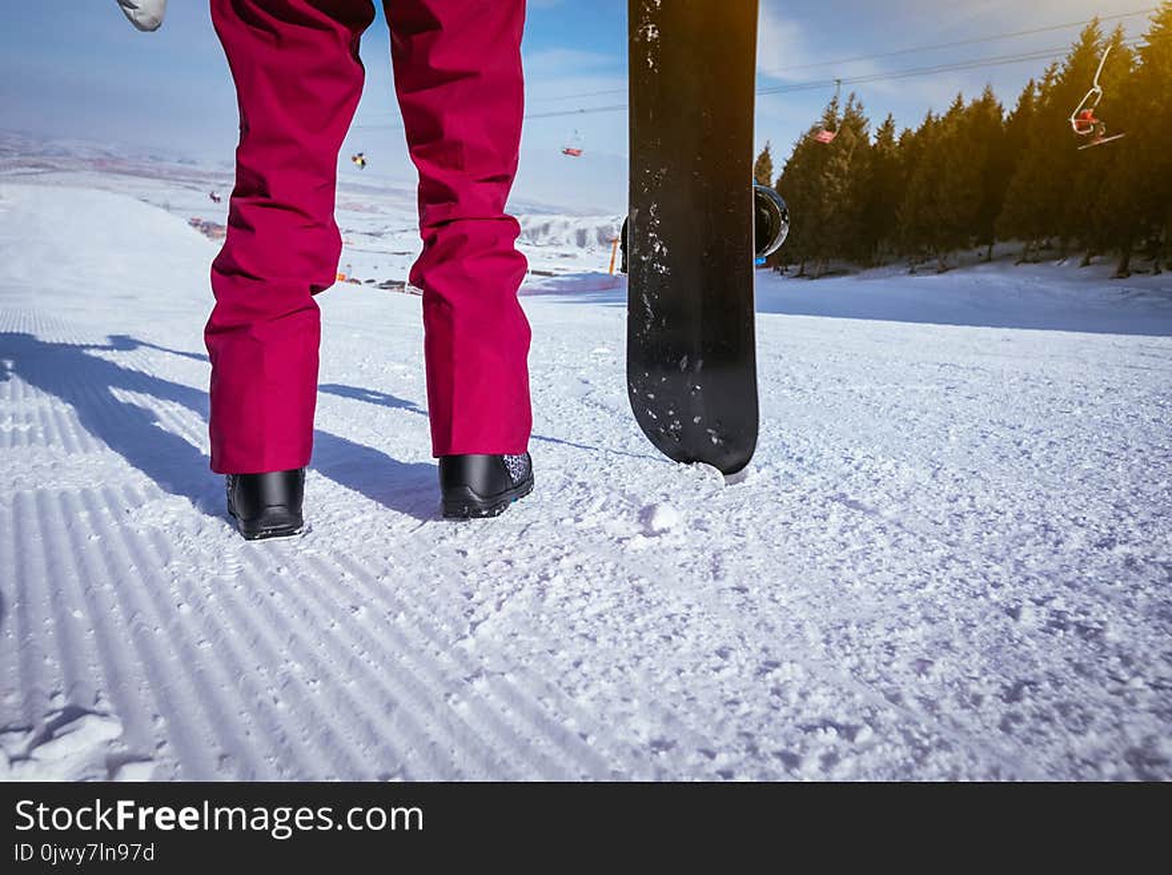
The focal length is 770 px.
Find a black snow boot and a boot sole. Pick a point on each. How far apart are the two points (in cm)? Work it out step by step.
Black snow boot: at (482, 484), depth ≈ 130.0 cm
Boot sole: at (481, 504), depth ≈ 130.1 cm
Offset across the image ≈ 3.4 cm
Depth offset = 130.1 - 130.0 = 0.1 cm
Total distance = √(offset across the image² + depth offset²) = √(3.4² + 0.1²) = 3.4 cm
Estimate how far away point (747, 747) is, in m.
0.775
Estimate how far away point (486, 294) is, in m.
1.282
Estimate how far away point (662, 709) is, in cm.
82.6
